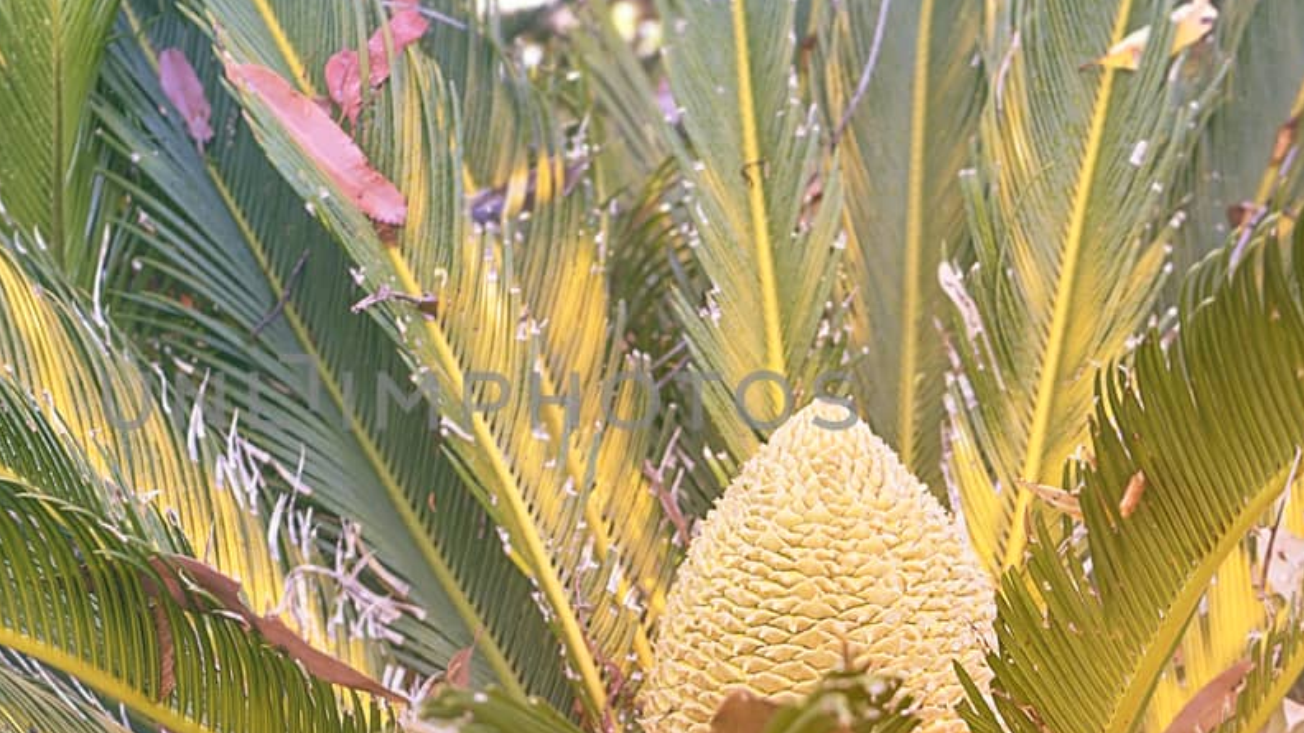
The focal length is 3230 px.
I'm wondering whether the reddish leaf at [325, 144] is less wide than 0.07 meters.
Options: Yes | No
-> Yes
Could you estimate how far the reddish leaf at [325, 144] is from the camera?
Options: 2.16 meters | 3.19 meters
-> 2.16 meters
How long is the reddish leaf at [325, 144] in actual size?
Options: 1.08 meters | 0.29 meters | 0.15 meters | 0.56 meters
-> 0.15 meters
